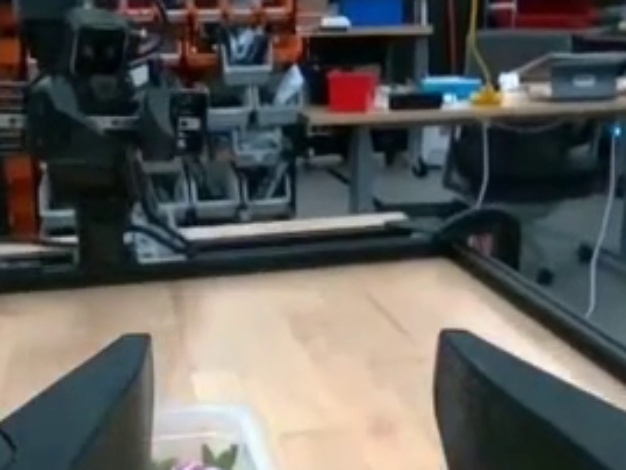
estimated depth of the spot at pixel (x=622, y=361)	57.4 cm.
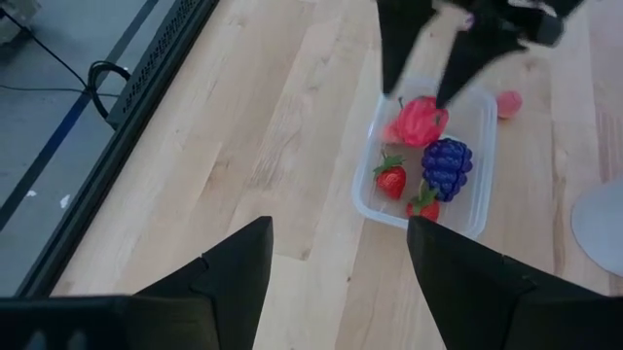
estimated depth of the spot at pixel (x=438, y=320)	8.7 cm.
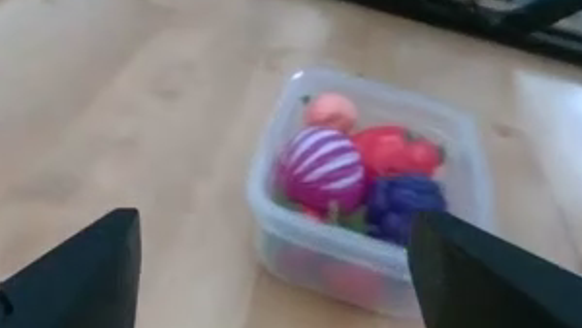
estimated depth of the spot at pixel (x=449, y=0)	74.9 cm.
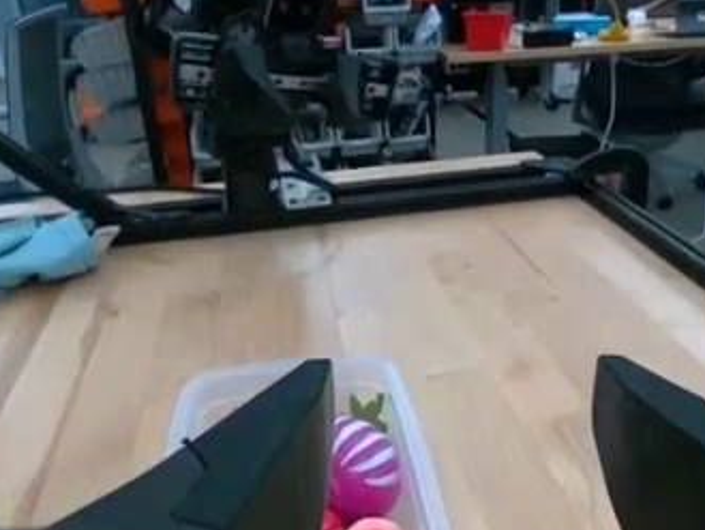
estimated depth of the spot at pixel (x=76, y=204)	73.3 cm.
